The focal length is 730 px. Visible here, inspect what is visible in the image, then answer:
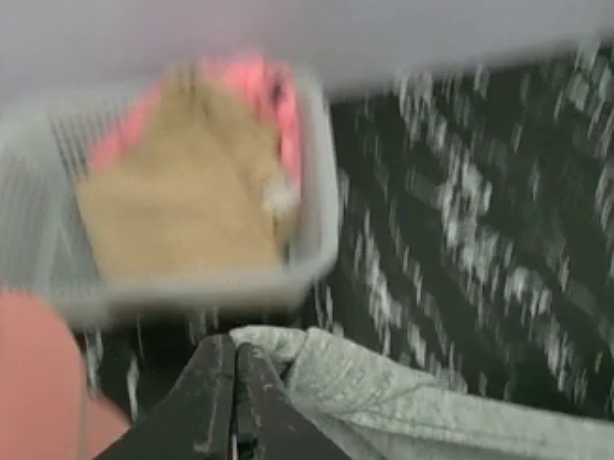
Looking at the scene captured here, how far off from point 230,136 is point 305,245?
0.151m

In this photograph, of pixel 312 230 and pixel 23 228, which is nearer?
pixel 312 230

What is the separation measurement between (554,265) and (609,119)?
0.718 feet

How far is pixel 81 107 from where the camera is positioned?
786 millimetres

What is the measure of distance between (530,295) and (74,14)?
0.532 m

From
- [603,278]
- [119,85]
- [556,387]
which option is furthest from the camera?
[119,85]

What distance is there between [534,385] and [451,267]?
0.142 metres

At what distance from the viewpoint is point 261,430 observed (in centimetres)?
9.4

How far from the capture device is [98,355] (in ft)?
2.291

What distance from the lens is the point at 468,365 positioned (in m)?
0.666

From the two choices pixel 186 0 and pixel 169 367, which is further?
pixel 186 0

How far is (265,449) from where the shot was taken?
3.46 inches

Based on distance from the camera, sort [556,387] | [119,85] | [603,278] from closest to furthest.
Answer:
1. [556,387]
2. [603,278]
3. [119,85]

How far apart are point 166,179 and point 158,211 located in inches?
1.48

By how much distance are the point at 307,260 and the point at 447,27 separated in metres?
0.356

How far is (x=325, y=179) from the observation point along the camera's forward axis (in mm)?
682

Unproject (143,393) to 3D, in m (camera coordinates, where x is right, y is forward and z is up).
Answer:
(-0.153, 0.669, -0.153)

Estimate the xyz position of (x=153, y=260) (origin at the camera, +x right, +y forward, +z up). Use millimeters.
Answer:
(-156, 730, -30)

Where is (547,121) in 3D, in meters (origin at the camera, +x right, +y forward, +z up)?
(0.269, 0.851, 0.122)

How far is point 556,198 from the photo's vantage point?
0.780 m

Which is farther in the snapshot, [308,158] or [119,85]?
[119,85]

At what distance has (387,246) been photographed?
2.485 ft

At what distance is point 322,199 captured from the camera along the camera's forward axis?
669 mm
